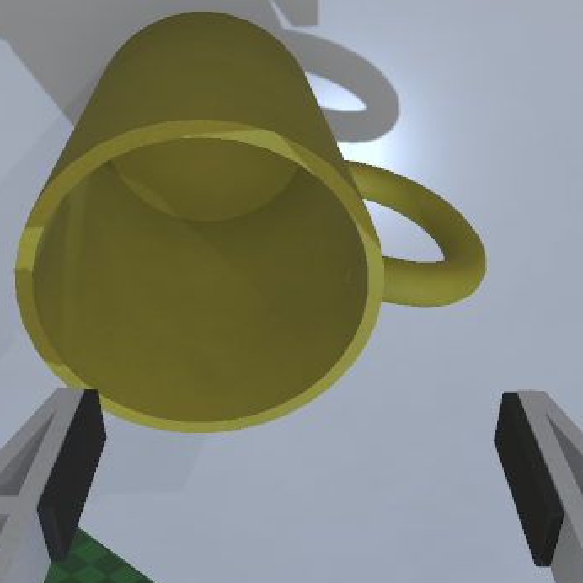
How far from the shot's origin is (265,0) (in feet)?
0.640

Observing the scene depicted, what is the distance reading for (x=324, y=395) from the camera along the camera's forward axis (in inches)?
10.80

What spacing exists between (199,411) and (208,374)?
0.012m

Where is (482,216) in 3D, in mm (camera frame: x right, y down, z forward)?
(66, -26, 240)

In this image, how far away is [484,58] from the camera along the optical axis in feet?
0.690

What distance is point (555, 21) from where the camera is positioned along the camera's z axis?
20.7cm

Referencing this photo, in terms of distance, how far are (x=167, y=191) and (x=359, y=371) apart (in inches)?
4.08

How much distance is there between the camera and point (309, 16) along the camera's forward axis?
0.199 meters

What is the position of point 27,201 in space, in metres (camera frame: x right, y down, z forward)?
(-0.084, -0.029, 0.220)

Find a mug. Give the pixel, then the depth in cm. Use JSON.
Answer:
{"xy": [218, 236], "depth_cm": 21.6}

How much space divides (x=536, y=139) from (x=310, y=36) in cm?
8.2

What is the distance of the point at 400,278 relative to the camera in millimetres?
148

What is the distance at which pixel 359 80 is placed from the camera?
21.0 centimetres

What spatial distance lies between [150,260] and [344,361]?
0.248 feet

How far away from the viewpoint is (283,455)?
289 millimetres
